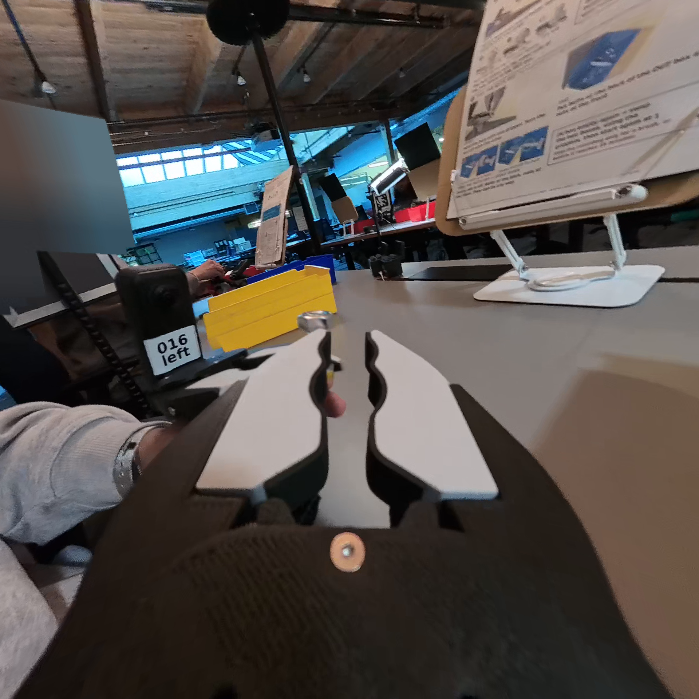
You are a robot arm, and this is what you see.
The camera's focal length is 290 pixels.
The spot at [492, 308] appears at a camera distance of 0.49 meters.
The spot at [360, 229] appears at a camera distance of 3.18 meters.
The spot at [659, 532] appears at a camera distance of 0.16 meters.
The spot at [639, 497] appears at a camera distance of 0.18 meters.
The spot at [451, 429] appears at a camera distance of 0.08 meters.
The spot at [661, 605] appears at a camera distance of 0.14 meters.
